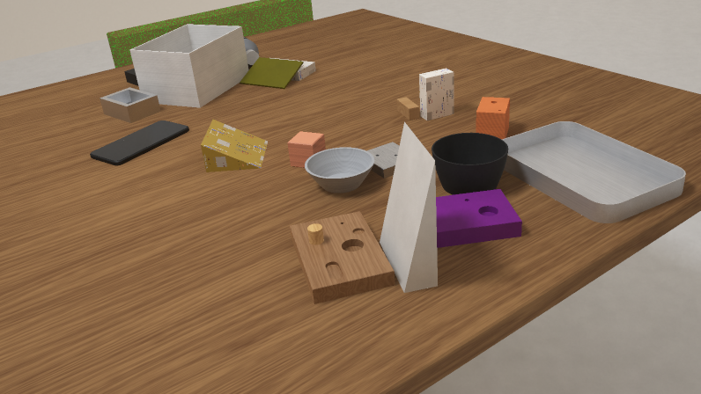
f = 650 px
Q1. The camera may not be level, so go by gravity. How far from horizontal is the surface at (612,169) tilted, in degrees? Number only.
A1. 0

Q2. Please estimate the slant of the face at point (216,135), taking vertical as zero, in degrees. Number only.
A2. 61

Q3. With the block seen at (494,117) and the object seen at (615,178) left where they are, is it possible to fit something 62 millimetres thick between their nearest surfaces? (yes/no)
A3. no

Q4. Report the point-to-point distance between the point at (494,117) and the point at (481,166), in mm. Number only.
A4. 183

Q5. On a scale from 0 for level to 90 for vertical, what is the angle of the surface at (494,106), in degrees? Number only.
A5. 1

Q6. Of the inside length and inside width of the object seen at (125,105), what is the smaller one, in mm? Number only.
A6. 48

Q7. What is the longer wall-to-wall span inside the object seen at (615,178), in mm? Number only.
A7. 221

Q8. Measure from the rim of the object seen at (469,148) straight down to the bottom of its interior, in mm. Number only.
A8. 50

